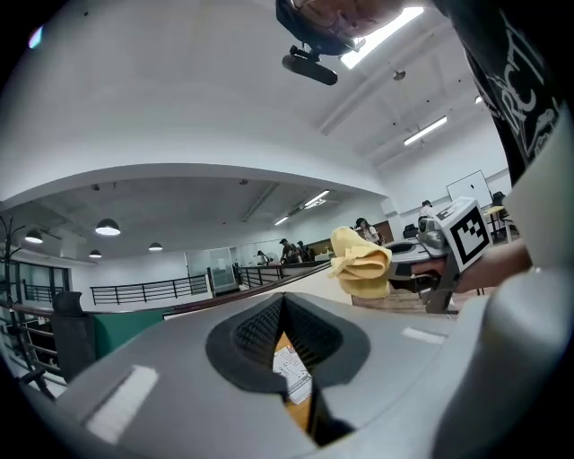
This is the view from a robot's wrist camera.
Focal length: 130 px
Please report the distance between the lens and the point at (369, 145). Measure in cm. 317.5 cm.
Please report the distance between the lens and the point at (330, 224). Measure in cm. 528.0 cm.
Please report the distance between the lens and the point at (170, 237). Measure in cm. 395.1 cm.
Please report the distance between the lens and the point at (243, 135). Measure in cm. 135.9 cm.
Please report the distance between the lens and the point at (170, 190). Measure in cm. 250.1 cm.
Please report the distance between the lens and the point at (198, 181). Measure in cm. 264.1 cm.
